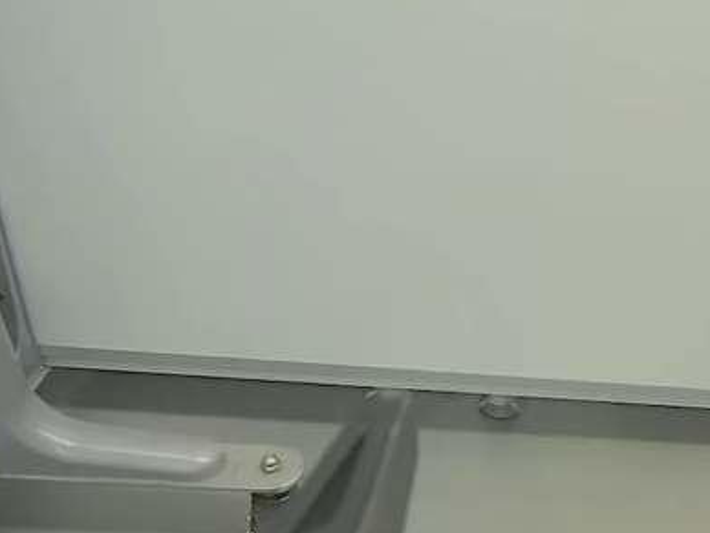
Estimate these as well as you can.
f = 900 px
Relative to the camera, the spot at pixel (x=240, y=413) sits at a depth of 0.840 m.
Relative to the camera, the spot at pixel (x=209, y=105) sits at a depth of 0.738 m.
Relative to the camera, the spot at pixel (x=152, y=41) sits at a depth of 0.723 m.
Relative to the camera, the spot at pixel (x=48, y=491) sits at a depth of 0.713 m.
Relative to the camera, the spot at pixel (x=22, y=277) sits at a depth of 0.842 m.
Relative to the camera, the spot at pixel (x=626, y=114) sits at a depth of 0.681 m.
